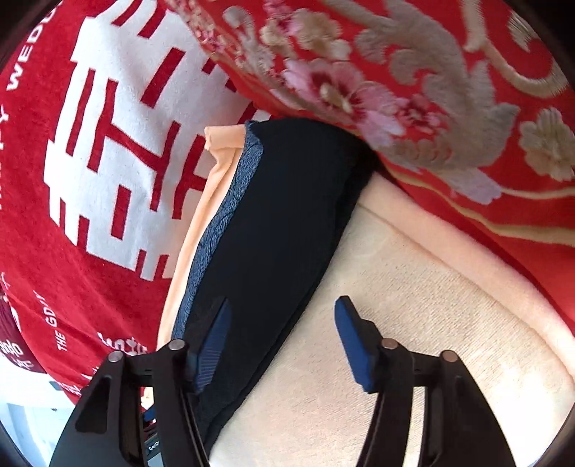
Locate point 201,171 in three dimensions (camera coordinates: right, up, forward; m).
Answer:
(-0.107, 0.095, 0.264)

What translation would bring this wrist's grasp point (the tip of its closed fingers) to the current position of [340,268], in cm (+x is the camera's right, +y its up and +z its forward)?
(4.0, 2.0, 2.5)

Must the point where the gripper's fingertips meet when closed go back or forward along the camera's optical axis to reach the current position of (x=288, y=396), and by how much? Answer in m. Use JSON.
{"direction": "forward", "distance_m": 0.037}

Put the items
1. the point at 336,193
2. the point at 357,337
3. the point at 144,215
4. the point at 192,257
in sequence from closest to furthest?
the point at 357,337 < the point at 336,193 < the point at 144,215 < the point at 192,257

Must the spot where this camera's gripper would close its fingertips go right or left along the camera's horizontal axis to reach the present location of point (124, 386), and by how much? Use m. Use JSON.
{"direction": "left", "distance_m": 0.058}

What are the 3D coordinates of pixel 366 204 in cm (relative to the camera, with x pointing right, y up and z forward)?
(5.6, 2.7, 14.2)

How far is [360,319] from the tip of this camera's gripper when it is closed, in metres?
0.050

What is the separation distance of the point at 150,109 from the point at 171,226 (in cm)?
16.9

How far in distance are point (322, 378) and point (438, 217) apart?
13.8 cm

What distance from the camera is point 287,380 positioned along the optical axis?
171 millimetres

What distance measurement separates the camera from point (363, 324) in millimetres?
89

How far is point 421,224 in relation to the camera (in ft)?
0.345

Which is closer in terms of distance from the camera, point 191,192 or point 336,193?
point 336,193

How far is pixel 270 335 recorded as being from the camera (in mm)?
179

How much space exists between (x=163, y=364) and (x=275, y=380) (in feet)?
0.487

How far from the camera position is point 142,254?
290 millimetres

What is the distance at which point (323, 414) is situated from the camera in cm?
13.8

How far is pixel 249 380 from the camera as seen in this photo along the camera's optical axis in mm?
194

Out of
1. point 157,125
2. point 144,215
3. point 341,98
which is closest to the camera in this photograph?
point 341,98

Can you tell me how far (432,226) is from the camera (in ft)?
0.321

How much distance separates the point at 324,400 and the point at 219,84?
33.0 cm

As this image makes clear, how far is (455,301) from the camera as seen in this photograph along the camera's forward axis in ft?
0.299

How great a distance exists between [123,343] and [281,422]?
417 millimetres

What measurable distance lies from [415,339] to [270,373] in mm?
138

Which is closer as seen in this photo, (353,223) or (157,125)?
(353,223)

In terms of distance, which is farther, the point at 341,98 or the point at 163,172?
the point at 163,172

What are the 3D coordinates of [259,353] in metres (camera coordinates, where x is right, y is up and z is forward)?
(-0.022, -0.098, 0.183)
